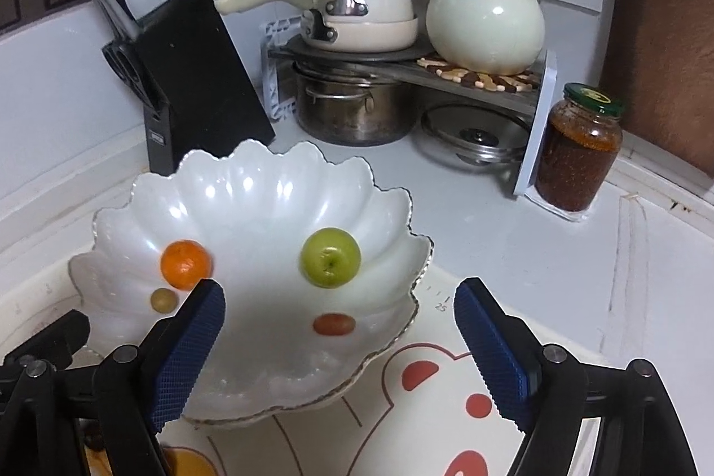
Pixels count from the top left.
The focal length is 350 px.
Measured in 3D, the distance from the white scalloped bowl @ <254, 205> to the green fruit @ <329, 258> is 0.125 m.
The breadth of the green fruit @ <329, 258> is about 0.047 m.
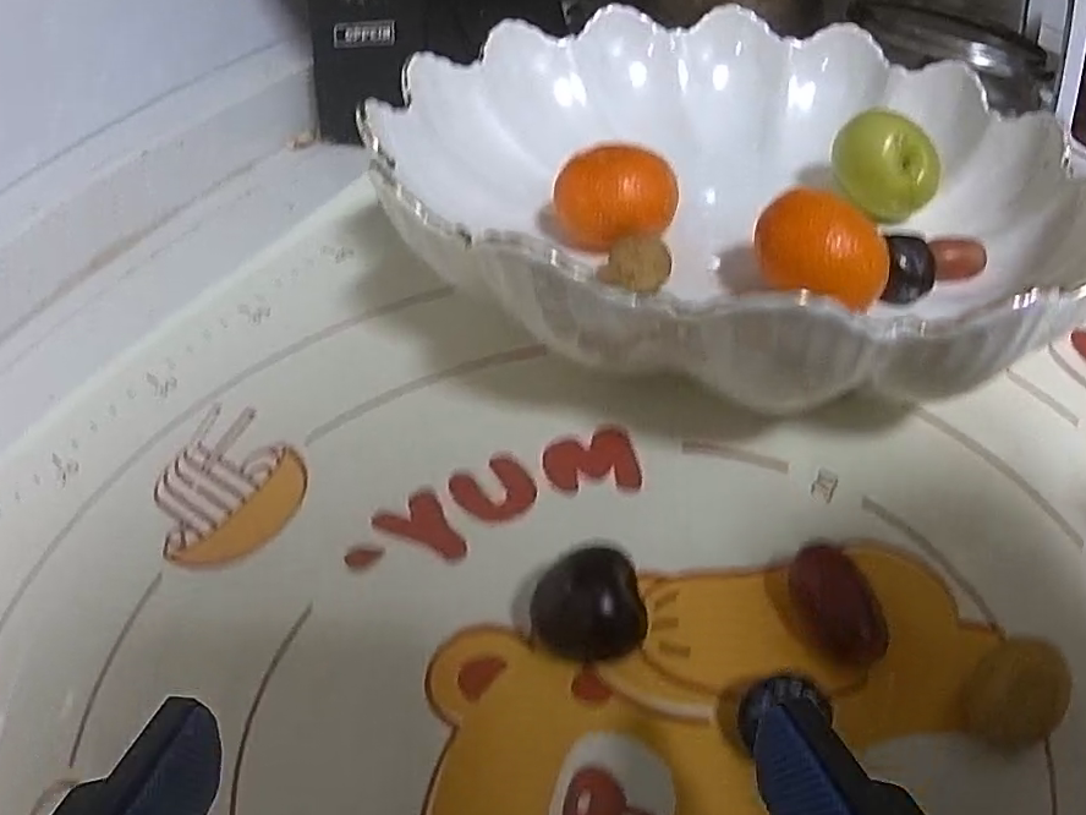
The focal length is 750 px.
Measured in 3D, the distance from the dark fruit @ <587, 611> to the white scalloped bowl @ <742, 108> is 0.295 m.
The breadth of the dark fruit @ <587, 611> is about 0.025 m.
